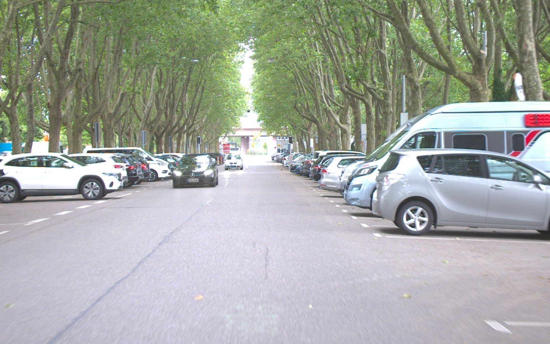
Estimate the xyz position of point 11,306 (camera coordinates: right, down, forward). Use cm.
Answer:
(-267, 135, 1015)

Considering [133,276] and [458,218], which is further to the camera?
[458,218]

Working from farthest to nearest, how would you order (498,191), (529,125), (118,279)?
1. (529,125)
2. (498,191)
3. (118,279)

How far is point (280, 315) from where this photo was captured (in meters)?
9.46

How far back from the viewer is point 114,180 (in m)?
32.7

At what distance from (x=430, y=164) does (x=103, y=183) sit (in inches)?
653

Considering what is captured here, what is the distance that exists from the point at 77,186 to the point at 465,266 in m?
20.9

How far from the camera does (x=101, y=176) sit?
108ft

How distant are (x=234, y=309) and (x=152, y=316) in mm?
823

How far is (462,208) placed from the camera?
18126mm

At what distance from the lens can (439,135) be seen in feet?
75.3

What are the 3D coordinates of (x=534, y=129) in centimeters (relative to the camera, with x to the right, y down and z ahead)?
(593, -97, 2283)

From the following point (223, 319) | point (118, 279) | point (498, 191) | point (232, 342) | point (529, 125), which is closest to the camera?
point (232, 342)

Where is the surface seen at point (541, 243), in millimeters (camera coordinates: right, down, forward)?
(4736, 1260, 17747)

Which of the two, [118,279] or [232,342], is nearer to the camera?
[232,342]

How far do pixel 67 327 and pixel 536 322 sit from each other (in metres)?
4.28

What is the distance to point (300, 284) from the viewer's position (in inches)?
463

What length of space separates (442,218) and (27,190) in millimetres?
18141

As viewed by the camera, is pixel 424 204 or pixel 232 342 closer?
pixel 232 342

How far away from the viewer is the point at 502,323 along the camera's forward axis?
9205mm

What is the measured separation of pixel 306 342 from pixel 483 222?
10540 mm

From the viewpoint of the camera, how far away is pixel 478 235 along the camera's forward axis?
18.8 m

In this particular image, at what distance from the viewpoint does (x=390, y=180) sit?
18600 mm
